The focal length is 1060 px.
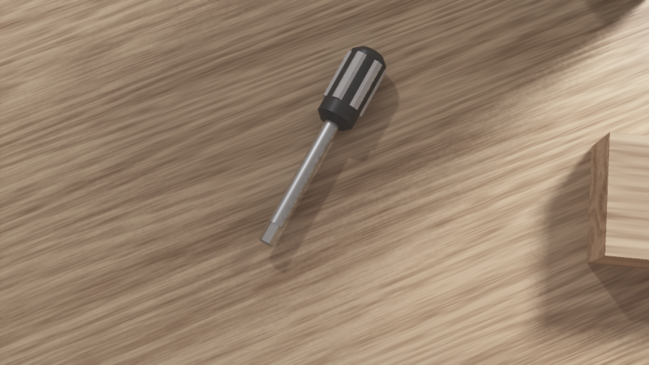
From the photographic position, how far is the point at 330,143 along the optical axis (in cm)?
50.4

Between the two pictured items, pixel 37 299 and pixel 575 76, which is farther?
pixel 575 76

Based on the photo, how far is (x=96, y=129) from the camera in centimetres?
51.1

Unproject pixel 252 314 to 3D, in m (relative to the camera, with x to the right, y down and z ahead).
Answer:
(-0.034, 0.062, 0.497)

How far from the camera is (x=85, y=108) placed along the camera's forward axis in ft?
1.68

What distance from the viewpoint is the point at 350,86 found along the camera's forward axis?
0.50 metres

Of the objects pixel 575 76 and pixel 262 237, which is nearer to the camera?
pixel 262 237

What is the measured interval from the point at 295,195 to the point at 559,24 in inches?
6.35

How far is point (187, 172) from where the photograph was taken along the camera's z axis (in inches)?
20.04

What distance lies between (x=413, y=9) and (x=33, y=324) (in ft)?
0.79

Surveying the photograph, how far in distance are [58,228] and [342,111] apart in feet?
0.48

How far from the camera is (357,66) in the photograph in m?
0.50

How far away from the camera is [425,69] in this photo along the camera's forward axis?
524 mm

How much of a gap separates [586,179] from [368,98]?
0.374ft

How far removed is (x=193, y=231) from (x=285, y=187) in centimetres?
4.9

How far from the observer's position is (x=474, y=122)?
0.52 meters

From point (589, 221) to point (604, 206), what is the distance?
23 millimetres

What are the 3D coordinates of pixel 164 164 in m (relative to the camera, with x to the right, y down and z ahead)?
(-0.077, -0.009, 0.509)

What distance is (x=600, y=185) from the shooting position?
49.8 centimetres

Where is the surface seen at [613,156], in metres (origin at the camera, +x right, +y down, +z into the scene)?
(0.133, -0.012, 0.488)
